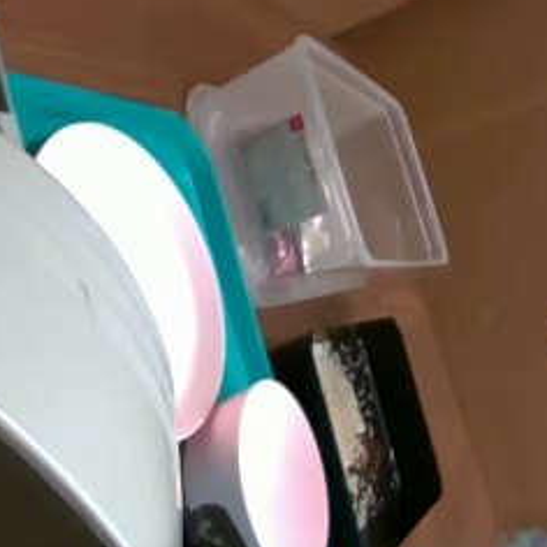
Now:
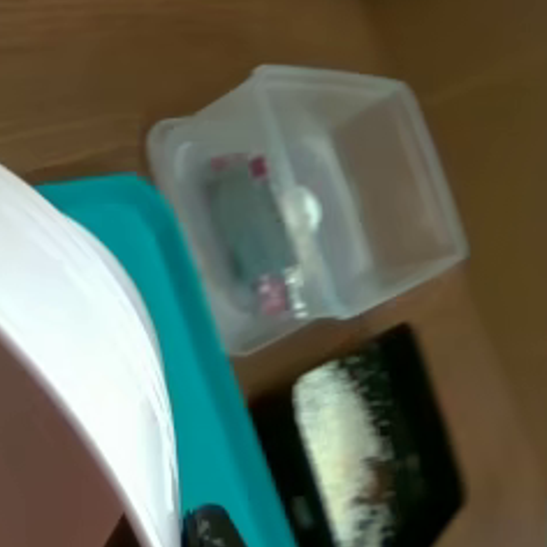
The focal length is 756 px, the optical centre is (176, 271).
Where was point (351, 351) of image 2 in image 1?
[342, 339]
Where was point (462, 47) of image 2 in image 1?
[436, 97]
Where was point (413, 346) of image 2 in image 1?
[399, 341]
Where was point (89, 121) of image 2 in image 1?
[141, 67]
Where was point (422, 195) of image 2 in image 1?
[411, 204]
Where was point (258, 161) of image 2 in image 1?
[296, 118]
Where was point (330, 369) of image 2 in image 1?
[328, 347]
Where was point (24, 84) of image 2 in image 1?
[93, 18]
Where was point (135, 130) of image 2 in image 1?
[177, 88]
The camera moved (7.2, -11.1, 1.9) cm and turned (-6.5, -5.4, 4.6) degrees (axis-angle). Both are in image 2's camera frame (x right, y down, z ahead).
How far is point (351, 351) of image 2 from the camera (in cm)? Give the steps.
In image 1: (342, 339)
Lens distortion: small
Corrected for the turn = (342, 339) rotated by (6.5, 5.4, -4.6) degrees = (420, 237)
Disparity in y = 237 - 351 = -114 px
Pixels from centre = 237 - 271 = -34 px
Depth = (focal length * move down - pixels from centre * move ahead) / disparity = (756 * (-11.1) - (-34) * 1.9) / (-114) = (-8391.6 - (-64.6)) / (-114) = -8327 / (-114) = 73.0 cm
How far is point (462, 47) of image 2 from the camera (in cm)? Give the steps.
In image 1: (436, 97)
Lens distortion: small
Corrected for the turn = (436, 97) rotated by (6.5, 5.4, -4.6) degrees = (510, -30)
Disparity in y = -30 - 47 = -77 px
Pixels from centre = -30 - 271 = -301 px
Depth = (focal length * move down - pixels from centre * move ahead) / disparity = (756 * (-11.1) - (-301) * 1.9) / (-77) = (-8391.6 - (-571.9)) / (-77) = -7819.7 / (-77) = 101.6 cm
